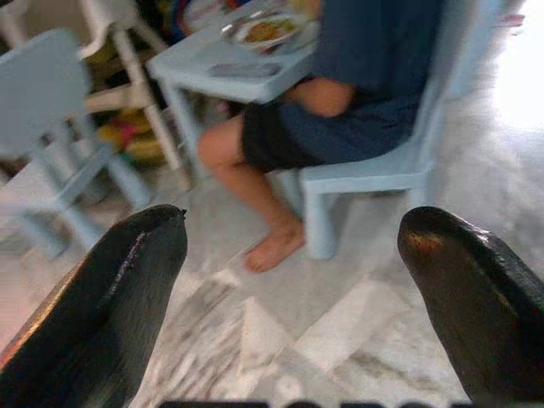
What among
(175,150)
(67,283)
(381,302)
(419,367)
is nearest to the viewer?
(67,283)

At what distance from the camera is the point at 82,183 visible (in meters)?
1.03

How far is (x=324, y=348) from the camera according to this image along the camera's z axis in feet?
2.64

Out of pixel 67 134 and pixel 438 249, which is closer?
pixel 438 249

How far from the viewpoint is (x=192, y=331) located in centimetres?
90.5

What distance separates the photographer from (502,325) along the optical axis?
6.2cm

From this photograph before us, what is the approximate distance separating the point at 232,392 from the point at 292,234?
418 mm

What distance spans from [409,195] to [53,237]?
3.724 feet

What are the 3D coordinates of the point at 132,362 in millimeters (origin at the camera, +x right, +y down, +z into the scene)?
(-29, 32, 69)

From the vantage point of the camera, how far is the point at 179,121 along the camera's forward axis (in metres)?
1.16

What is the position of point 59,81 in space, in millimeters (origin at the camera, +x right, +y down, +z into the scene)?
(-564, -318, 903)

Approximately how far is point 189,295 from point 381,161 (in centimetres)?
62.7

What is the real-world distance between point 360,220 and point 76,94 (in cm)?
87.4

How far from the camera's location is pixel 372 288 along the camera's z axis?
872 mm

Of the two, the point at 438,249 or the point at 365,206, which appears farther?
the point at 365,206

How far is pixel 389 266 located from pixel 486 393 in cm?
87.8

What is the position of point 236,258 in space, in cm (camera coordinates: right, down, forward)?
(-11.3, 16.5, 102.5)

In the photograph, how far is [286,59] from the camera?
0.81m

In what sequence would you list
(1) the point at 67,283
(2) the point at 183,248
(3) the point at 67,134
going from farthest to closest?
1. (3) the point at 67,134
2. (2) the point at 183,248
3. (1) the point at 67,283

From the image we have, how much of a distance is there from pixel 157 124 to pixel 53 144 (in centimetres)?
36.0

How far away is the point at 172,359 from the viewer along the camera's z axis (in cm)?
86.8

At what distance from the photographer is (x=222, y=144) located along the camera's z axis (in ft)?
2.57

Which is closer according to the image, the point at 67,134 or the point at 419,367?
the point at 419,367
